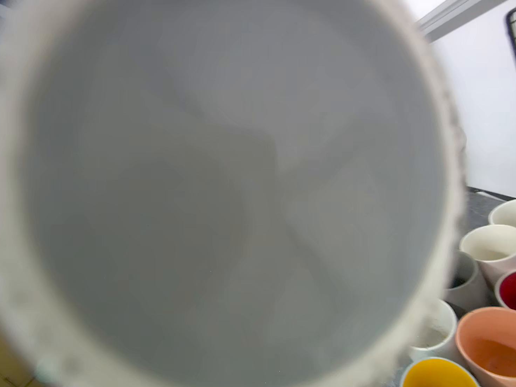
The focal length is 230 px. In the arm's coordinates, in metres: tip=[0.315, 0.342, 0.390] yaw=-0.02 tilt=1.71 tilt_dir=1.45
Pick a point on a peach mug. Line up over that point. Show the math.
Peach mug: at (506, 344)
Where the gripper would land: below the picture
Gap right in the picture ≈ 0.160 m
Gap up in the picture ≈ 0.176 m
Picture right, in the arm's axes = (cos(yaw), sin(yaw)) = (cos(-0.02), sin(-0.02)) = (1.000, -0.020)
Picture up, in the arm's axes = (-sin(yaw), cos(yaw)) = (0.020, 1.000)
Move = gap right × picture right + gap up × picture up = 0.160 × (1.000, -0.020) + 0.176 × (0.020, 1.000) = (0.164, 0.173) m
Target = tip + move = (0.315, 0.342) + (0.164, 0.173) = (0.479, 0.515) m
Length of the move = √(0.164² + 0.173²) = 0.238 m
Lined up before moving (within 0.02 m)? 0.238 ≥ 0.02, so no
